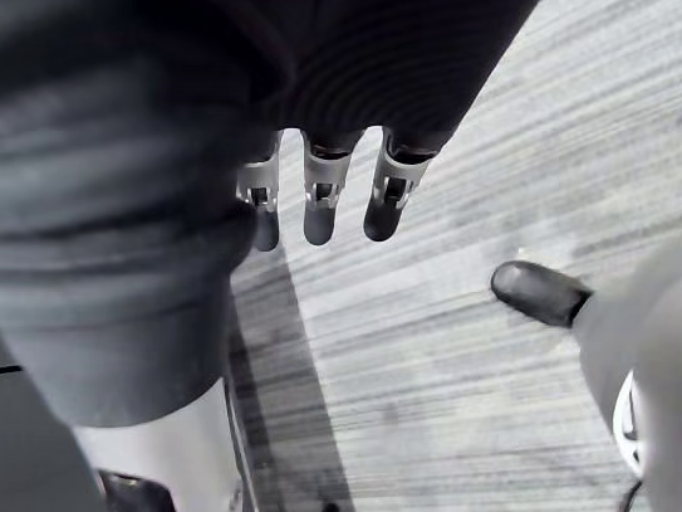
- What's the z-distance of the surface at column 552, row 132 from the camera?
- Roughly 574 mm.
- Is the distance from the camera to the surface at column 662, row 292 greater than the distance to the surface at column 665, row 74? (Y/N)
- N
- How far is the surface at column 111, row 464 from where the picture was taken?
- 62 mm from the camera.
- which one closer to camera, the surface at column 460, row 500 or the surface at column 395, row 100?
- Looks like the surface at column 395, row 100.
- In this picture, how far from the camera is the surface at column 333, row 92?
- Estimated at 79 mm.
